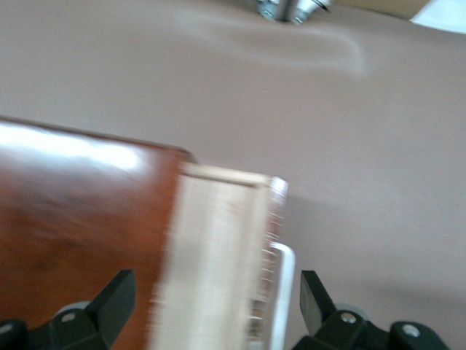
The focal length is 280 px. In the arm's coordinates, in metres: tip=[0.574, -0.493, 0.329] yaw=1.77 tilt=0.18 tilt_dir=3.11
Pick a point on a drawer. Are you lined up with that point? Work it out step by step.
Drawer: pixel (219, 249)
Where the gripper would land: (221, 239)
Error right in the picture ≈ -0.003 m
Error up in the picture ≈ -0.013 m
Picture right, in the arm's axes = (cos(yaw), sin(yaw)) = (cos(1.77), sin(1.77)) = (-0.198, 0.980)
Picture up, in the arm's axes = (-sin(yaw), cos(yaw)) = (-0.980, -0.198)
Move = error right * picture right + error up * picture up = -0.003 * (-0.198, 0.980) + (-0.013) * (-0.980, -0.198) = (0.013, 0.000) m
New position = tip + move = (0.574, -0.493) + (0.013, 0.000) = (0.587, -0.493) m
Distance to move = sqrt(0.013^2 + 0.000^2) = 0.013 m
Lined up (within 0.02 m)? 0.013 < 0.02, so yes
